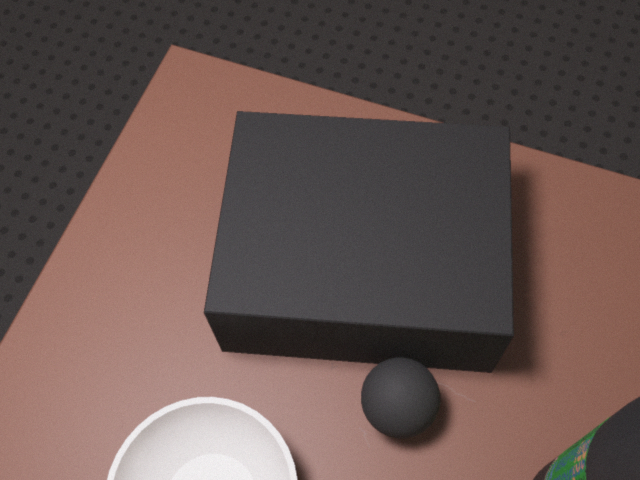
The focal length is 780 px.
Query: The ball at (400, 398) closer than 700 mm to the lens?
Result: yes
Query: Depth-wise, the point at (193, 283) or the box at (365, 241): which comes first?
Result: box at (365, 241)
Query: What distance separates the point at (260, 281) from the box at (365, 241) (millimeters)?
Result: 59
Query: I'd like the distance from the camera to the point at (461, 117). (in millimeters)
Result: 1245
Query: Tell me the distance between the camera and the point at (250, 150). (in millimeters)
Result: 436
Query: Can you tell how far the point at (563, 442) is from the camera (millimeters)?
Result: 426
